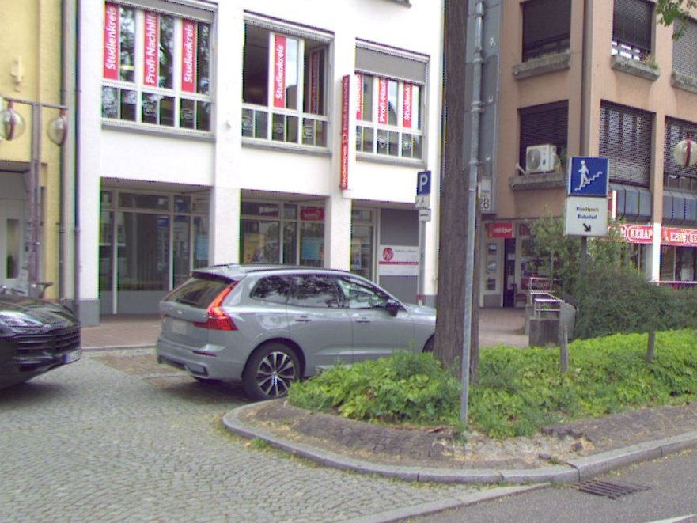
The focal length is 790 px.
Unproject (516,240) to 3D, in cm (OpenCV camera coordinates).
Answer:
(598, -73, 2741)

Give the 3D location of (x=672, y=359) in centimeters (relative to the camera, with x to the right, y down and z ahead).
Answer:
(395, 115, 914)

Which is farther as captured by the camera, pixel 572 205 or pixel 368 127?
pixel 368 127

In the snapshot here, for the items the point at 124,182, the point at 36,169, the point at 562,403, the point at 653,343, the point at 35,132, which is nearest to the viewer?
the point at 562,403

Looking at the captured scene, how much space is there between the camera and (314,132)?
21.6m

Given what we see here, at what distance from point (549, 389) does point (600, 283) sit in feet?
23.3

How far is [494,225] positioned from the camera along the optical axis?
83.7ft

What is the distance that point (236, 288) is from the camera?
9.86 meters

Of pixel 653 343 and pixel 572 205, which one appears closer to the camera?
pixel 653 343

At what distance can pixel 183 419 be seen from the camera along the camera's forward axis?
8.55 metres

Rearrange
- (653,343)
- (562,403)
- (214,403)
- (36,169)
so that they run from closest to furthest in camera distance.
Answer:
(562,403)
(653,343)
(214,403)
(36,169)

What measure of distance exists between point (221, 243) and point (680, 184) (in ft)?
50.0

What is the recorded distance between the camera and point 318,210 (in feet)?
70.4

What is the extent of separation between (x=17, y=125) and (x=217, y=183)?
165 inches

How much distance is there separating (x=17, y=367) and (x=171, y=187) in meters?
11.6

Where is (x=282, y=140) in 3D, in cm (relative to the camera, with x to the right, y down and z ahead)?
(-155, -286, 1971)

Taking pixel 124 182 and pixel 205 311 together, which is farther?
pixel 124 182

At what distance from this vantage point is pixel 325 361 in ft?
34.1

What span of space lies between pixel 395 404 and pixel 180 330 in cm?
380

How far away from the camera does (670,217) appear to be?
2466cm

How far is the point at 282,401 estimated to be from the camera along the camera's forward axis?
329 inches

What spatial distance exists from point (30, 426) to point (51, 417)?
39 centimetres

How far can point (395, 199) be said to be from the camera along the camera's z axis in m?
21.8
